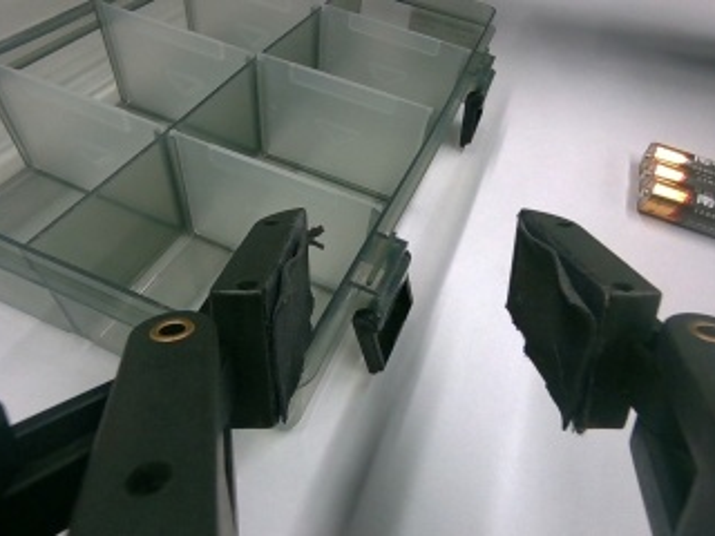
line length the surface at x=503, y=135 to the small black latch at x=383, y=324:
13.9 centimetres
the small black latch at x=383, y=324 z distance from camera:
13.1 centimetres
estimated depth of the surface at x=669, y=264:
18.3 centimetres
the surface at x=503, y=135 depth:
22.7 centimetres
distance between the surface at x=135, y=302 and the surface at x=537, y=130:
20.3 centimetres
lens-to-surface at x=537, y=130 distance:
23.3 centimetres
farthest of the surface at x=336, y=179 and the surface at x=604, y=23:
The surface at x=604, y=23
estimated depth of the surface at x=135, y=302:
9.8 centimetres
